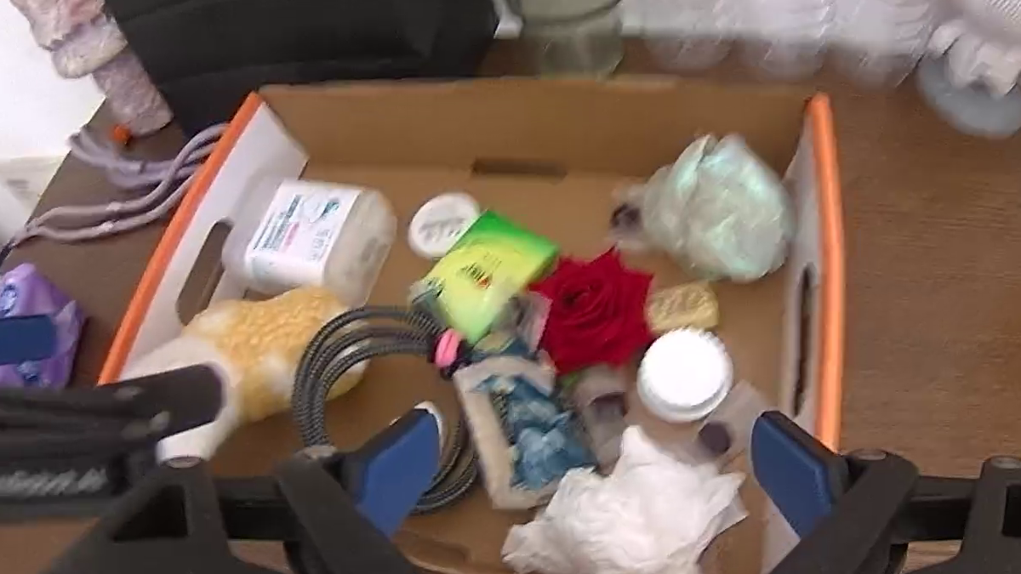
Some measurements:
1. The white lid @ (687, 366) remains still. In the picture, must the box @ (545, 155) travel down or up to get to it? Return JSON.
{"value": "down"}
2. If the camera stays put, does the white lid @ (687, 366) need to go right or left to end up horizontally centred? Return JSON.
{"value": "left"}
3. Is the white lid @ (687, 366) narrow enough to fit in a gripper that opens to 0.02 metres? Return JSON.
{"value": false}
